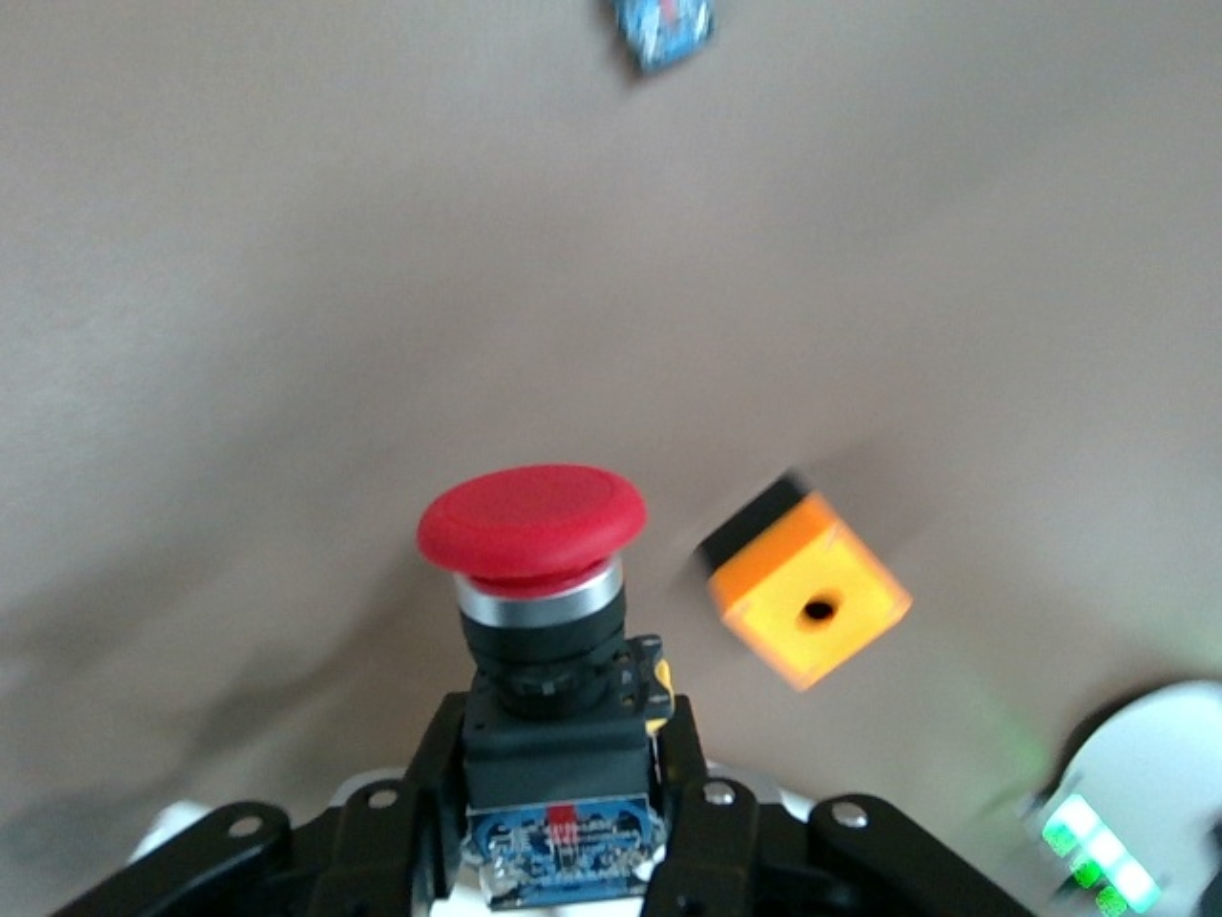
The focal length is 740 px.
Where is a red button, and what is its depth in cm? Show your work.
Location: (527, 530)
Edges: (423, 552), (644, 508)
Size in the image = √((644 - 423)² + (552 - 508)²) = 225 px
Real size ≈ 3.9 cm
Distance from the camera = focal length · real size / size in the image = 740 · 3.9 / 225 = 12.8 cm
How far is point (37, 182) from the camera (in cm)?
30.7
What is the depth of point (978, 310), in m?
0.397
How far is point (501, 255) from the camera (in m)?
0.348
